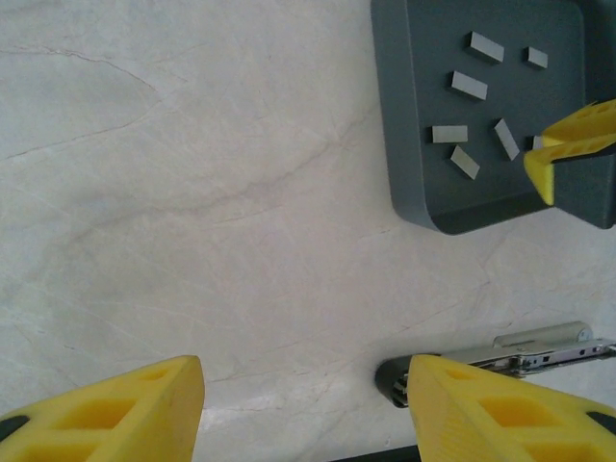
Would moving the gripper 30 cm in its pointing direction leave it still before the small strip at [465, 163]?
No
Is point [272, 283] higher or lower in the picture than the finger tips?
Higher
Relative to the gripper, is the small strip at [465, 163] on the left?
No
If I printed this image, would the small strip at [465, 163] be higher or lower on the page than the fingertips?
Higher
